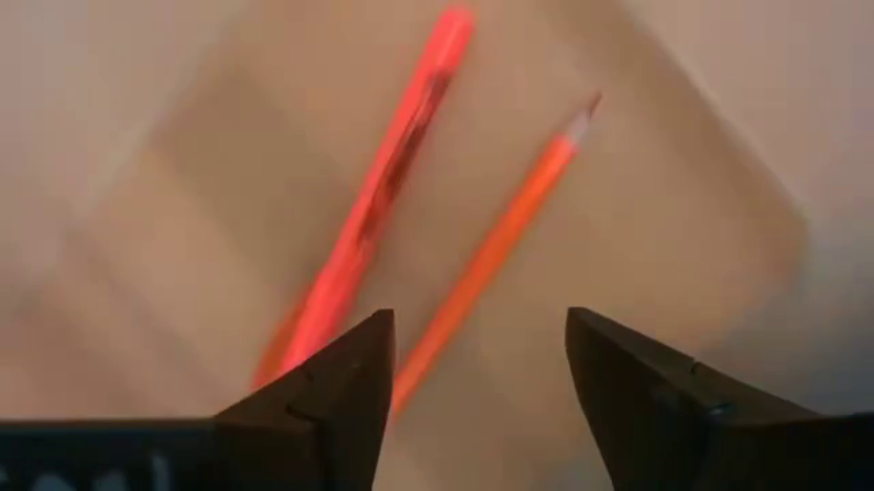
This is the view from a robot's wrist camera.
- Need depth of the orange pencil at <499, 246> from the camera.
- Around 0.131 metres.
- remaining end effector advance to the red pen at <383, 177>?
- About 0.031 metres.
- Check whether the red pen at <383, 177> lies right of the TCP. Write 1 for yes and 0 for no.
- 0
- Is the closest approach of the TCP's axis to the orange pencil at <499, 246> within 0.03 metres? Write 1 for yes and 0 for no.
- 1
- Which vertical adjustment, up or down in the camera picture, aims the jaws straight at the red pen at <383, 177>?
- The gripper should go up.
